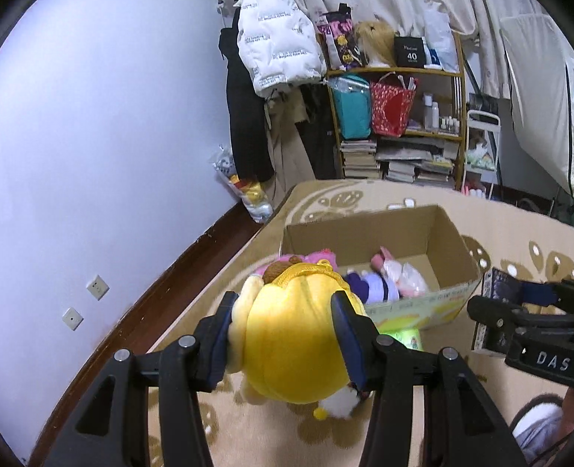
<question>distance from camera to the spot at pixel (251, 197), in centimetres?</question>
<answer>about 124.8 centimetres</answer>
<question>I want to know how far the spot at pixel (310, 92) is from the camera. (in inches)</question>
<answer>about 43.4 inches</answer>
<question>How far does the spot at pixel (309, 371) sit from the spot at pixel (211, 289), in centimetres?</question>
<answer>about 38.3 centimetres</answer>
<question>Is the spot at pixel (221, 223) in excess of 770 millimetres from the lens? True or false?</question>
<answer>true</answer>
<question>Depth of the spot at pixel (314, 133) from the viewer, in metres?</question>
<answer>about 1.173 metres</answer>
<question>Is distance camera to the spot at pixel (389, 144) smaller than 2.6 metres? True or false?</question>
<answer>true</answer>
